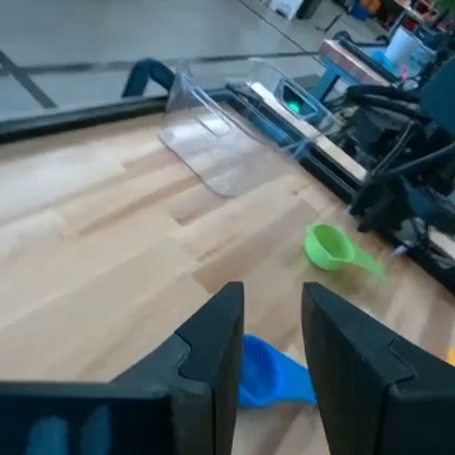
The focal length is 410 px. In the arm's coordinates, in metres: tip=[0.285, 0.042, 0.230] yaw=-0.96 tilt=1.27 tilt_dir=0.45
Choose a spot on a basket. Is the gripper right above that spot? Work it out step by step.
Basket: pixel (225, 139)
Going straight down, the gripper lands: below the image
Offset right in the image ≈ 0.044 m
Offset up in the image ≈ 0.401 m
Image right, in the arm's axes = (cos(yaw), sin(yaw)) = (cos(-0.96), sin(-0.96)) = (0.574, -0.819)
Image up, in the arm's axes = (-sin(yaw), cos(yaw)) = (0.819, 0.574)
Move = offset right * image right + offset up * image up = 0.044 * (0.574, -0.819) + 0.401 * (0.819, 0.574) = (0.354, 0.194) m
Goal = tip + move = (0.285, 0.042) + (0.354, 0.194) = (0.639, 0.236) m
Distance to move = sqrt(0.354^2 + 0.194^2) = 0.404 m
Lined up (within 0.02 m)? 0.404 >= 0.02, so no
